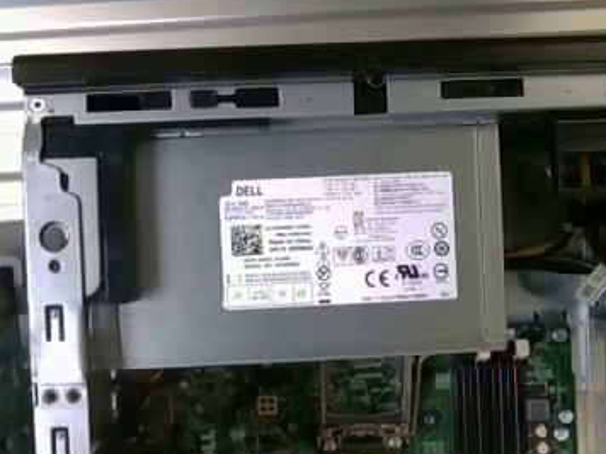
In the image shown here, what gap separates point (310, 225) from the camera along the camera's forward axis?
225mm

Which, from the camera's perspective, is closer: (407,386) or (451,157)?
(451,157)

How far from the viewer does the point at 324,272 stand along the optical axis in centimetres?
22.4

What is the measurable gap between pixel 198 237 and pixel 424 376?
0.20 m

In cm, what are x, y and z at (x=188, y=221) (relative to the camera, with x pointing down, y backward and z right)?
(-0.2, -22.0, -3.8)

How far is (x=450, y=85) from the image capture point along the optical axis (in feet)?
0.73

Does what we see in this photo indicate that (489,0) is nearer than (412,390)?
No

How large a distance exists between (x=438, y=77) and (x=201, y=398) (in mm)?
219

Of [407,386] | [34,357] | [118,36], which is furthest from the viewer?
[118,36]

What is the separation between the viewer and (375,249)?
22.7 centimetres

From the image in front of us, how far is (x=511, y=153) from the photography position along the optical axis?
1.273ft

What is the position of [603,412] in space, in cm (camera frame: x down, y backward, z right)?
(10.6, -39.2, 17.1)

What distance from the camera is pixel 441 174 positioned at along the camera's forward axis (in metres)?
0.23

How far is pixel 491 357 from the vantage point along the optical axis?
1.204 feet

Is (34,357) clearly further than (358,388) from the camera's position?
No

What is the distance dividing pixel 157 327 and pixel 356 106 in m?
0.10

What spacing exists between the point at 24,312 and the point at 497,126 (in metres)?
0.24

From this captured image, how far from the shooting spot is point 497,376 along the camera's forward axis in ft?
1.21

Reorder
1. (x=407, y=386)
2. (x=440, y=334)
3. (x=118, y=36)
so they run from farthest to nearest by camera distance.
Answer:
1. (x=118, y=36)
2. (x=407, y=386)
3. (x=440, y=334)

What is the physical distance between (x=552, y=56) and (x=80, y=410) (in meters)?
0.18

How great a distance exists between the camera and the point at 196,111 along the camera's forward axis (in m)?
0.21

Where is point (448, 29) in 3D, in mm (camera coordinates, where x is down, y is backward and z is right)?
(-110, -390, 80)
